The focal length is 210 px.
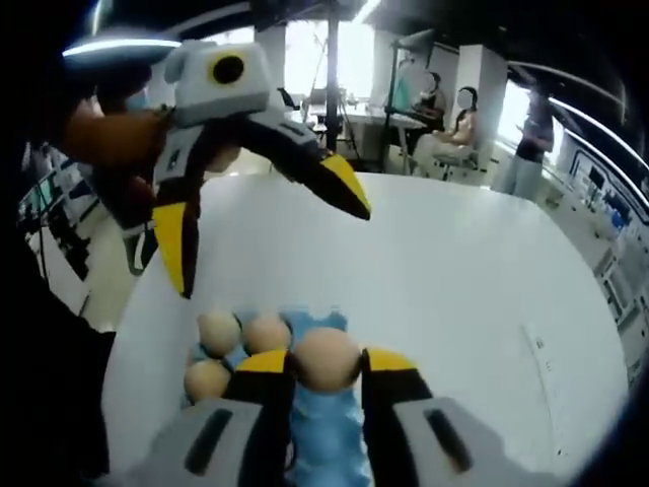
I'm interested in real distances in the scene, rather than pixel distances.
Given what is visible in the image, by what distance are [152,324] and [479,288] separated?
0.437 meters

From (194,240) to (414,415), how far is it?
0.117 metres

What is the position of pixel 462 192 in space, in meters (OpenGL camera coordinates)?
(0.371, 0.158, -0.484)

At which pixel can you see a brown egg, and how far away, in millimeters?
(325, 367), 93 millimeters

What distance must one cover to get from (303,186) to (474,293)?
1.230 ft

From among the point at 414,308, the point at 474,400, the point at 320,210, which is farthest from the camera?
the point at 320,210

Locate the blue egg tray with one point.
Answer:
(327, 446)

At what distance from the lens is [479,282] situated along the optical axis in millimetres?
253

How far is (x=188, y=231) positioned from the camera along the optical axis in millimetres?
88

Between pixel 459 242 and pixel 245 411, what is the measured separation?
0.376 meters

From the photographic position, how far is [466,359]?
6.78 inches

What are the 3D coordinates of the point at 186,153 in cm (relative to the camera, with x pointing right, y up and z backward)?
(-8.4, 5.7, -9.7)

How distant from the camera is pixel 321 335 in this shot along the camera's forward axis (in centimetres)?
11.5

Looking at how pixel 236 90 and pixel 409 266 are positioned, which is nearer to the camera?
pixel 236 90

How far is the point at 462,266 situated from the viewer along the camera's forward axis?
0.277 m

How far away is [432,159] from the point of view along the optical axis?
171.0 centimetres

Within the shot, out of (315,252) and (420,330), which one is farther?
(315,252)

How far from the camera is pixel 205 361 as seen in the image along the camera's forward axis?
5.04 inches

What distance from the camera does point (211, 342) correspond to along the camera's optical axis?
14.5 cm
